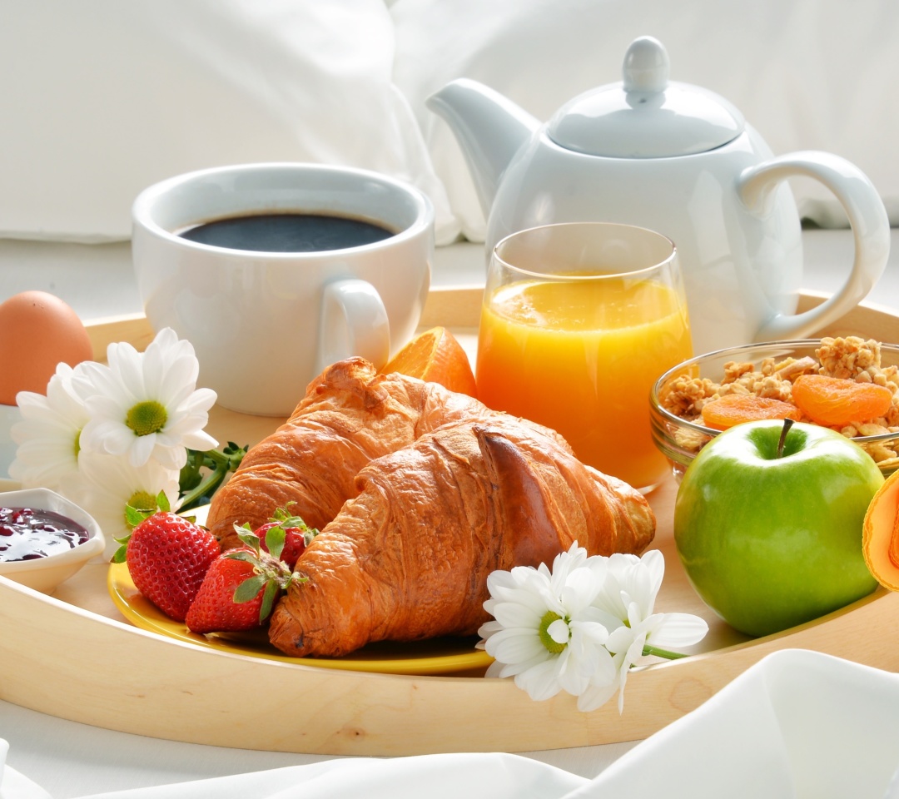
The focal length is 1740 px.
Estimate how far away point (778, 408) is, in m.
0.66
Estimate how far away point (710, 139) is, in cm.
75.8
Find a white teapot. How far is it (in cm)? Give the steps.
Location: (669, 191)
Endpoints: (435, 94), (877, 278)
Size in pixels = sqrt((877 - 435)^2 + (278 - 94)^2) = 479 px
Real size ≈ 20.9 cm
Distance = focal length * real size / size in pixels = 1740 * 20.9 / 479 = 75.9 cm
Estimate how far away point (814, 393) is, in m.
0.66
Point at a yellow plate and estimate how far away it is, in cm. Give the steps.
Location: (260, 642)
Endpoints: (116, 607), (484, 668)
Size in pixels = sqrt((484 - 116)^2 + (668 - 607)^2) = 373 px
Real size ≈ 12.7 cm
Distance = focal length * real size / size in pixels = 1740 * 12.7 / 373 = 59.2 cm
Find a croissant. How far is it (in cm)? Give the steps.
Location: (449, 533)
Endpoints: (271, 620), (598, 472)
Size in pixels = sqrt((598 - 271)^2 + (620 - 472)^2) = 359 px
Real size ≈ 12.2 cm
Distance = focal length * real size / size in pixels = 1740 * 12.2 / 359 = 59.1 cm
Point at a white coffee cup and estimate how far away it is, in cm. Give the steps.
Location: (282, 290)
Endpoints: (139, 281), (428, 270)
Size in pixels = sqrt((428 - 139)^2 + (281 - 270)^2) = 289 px
Real size ≈ 12.6 cm
Distance = focal length * real size / size in pixels = 1740 * 12.6 / 289 = 75.9 cm
